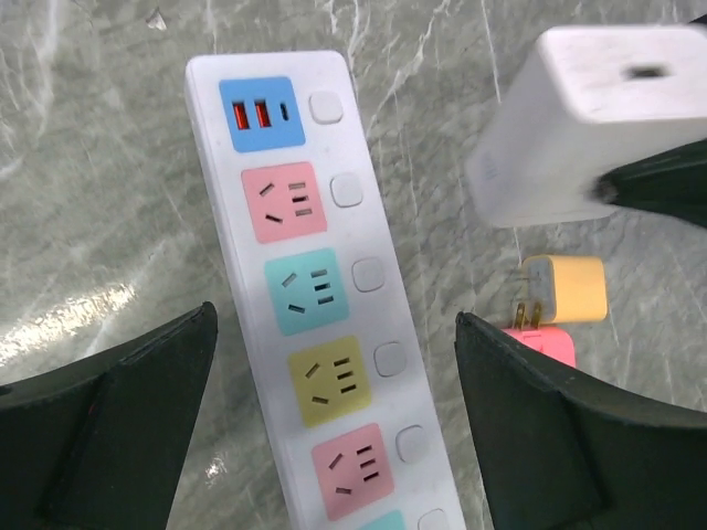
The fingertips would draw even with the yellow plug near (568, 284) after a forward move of 0.077 m.
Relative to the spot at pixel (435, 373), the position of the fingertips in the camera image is higher.
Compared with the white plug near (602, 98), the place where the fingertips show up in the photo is lower.
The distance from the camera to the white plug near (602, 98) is 0.103 m.
